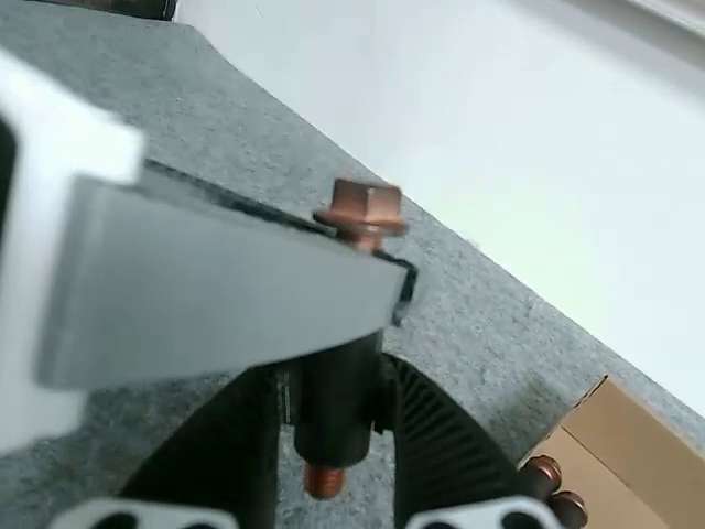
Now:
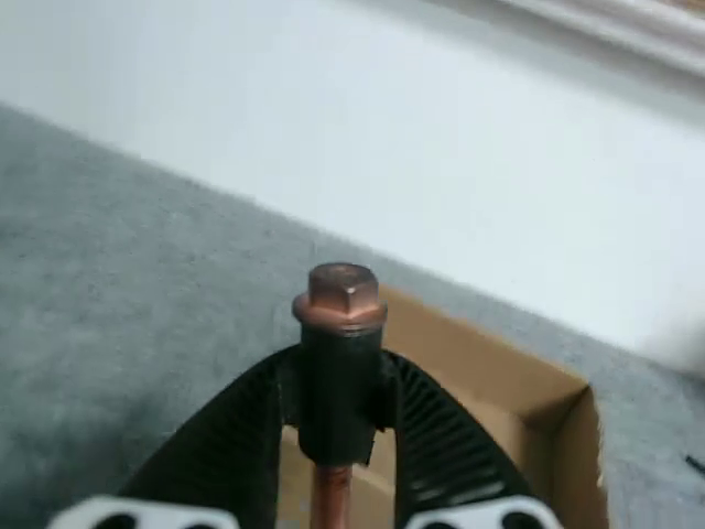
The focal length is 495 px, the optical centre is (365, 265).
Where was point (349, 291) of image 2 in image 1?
moved
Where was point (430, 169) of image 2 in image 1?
[687, 268]
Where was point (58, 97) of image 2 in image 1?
[340, 115]
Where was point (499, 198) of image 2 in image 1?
out of view
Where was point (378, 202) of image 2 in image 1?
[613, 285]
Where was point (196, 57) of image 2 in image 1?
[472, 106]
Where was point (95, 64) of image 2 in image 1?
[380, 94]
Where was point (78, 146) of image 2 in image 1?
[344, 160]
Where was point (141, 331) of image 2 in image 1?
hidden
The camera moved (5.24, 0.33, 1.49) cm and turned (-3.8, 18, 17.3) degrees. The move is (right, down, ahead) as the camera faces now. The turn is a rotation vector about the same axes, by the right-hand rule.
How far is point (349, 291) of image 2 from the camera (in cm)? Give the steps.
Match in image 1: it moved, so can't triangulate
Estimated depth ~ 9.9 cm
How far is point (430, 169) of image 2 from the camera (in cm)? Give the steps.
Match in image 1: (687, 268)
Lens distortion: small
Corrected for the turn = (687, 268) rotated by (3.8, -18, -17.3) degrees = (485, 175)
Disparity in x = 485 - 430 = 55 px
Pixels from centre = 485 - 365 = 120 px
Depth = (focal length * move right - pixels from centre * move ahead) / disparity = (495 * 5.24 - 120 * 1.49) / 55 = (2593.8 - 178.8) / 55 = 2415 / 55 = 43.9 cm
